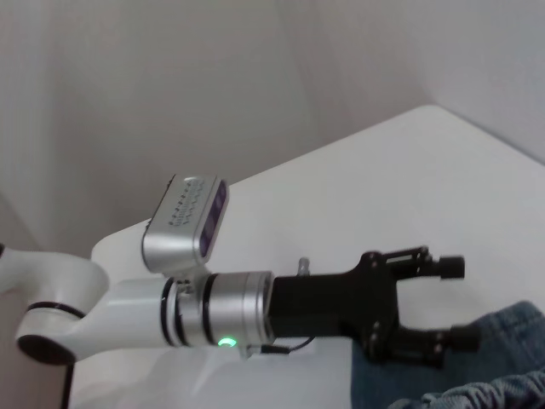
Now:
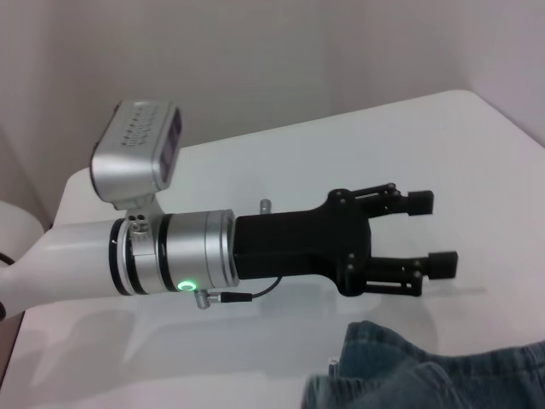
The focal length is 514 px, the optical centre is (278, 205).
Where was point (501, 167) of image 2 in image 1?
[470, 166]
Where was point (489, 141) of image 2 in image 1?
[456, 146]
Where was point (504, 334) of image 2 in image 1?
[488, 306]
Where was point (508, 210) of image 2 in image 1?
[480, 202]
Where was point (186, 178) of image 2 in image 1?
hidden
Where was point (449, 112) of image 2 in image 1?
[418, 127]
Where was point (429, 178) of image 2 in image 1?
[409, 187]
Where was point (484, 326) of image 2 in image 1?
[470, 303]
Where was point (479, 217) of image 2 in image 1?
[455, 213]
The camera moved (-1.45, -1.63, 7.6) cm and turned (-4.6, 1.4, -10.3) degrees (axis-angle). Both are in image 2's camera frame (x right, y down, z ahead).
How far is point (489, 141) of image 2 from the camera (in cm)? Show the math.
In image 1: (456, 146)
Lens distortion: small
Corrected for the turn = (456, 146) rotated by (4.6, -1.4, 10.3) degrees = (455, 137)
Parallax in x = 455 - 489 = -34 px
Pixels from centre = 455 - 278 = 177 px
Depth = (focal length × move right - pixels from centre × move ahead) / parallax = (514 × (-1.45) - 177 × 7.6) / (-34) = (-745.3 - 1345.2) / (-34) = -2090.5 / (-34) = 61.5 cm
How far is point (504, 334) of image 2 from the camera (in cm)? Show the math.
In image 1: (488, 306)
Lens distortion: small
Corrected for the turn = (488, 306) rotated by (4.6, -1.4, 10.3) degrees = (453, 297)
Parallax in x = 453 - 504 = -51 px
Pixels from centre = 453 - 278 = 175 px
Depth = (focal length × move right - pixels from centre × move ahead) / parallax = (514 × (-1.45) - 175 × 7.6) / (-51) = (-745.3 - 1330) / (-51) = -2075.3 / (-51) = 40.7 cm
